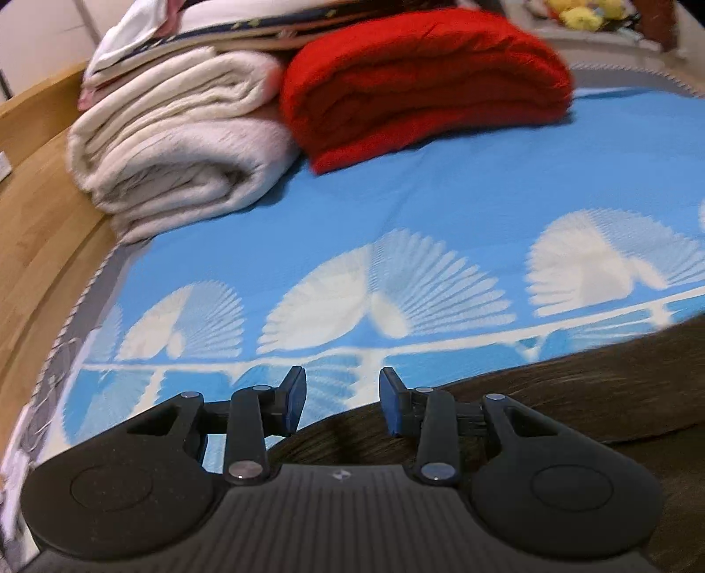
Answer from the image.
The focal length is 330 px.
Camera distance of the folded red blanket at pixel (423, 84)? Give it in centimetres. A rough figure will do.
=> 48 centimetres, roughly.
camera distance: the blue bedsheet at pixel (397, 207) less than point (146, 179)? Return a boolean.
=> True
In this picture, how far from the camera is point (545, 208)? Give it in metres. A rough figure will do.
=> The camera is 0.37 metres from point (545, 208).
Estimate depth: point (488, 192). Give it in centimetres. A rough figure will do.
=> Close to 43 centimetres.
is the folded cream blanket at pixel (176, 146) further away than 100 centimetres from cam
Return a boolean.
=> False
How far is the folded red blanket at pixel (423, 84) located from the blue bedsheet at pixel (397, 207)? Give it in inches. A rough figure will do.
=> Looks like 10 inches.
